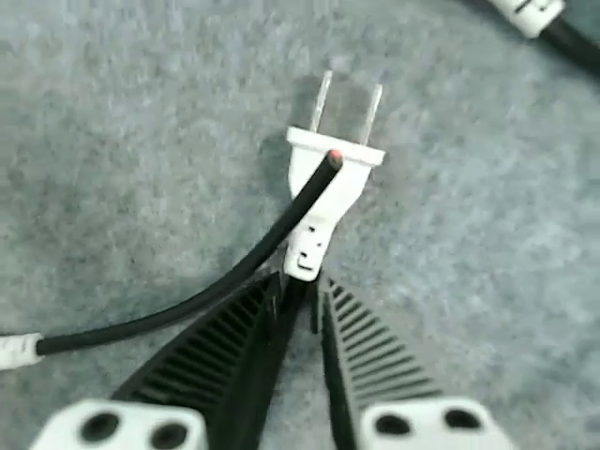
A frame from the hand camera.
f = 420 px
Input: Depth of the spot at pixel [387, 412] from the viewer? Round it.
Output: The camera is separated from the spot at pixel [387, 412] by 8 centimetres.
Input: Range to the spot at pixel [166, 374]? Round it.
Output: In camera coordinates, the spot at pixel [166, 374] has a depth of 9 centimetres.
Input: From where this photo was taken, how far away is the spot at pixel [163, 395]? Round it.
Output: The estimated depth of the spot at pixel [163, 395] from the camera is 9 centimetres.
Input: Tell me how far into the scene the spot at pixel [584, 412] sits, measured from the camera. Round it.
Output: From where the picture was taken, the spot at pixel [584, 412] is about 14 centimetres away.
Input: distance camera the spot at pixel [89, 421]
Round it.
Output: The z-distance from the camera to the spot at pixel [89, 421] is 7 centimetres.
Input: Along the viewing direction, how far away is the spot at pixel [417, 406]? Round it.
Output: The spot at pixel [417, 406] is at a depth of 8 centimetres.
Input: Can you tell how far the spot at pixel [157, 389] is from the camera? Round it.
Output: The spot at pixel [157, 389] lies at roughly 9 centimetres from the camera.
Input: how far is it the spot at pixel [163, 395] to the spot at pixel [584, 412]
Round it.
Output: The vector from the spot at pixel [163, 395] to the spot at pixel [584, 412] has a length of 14 centimetres.
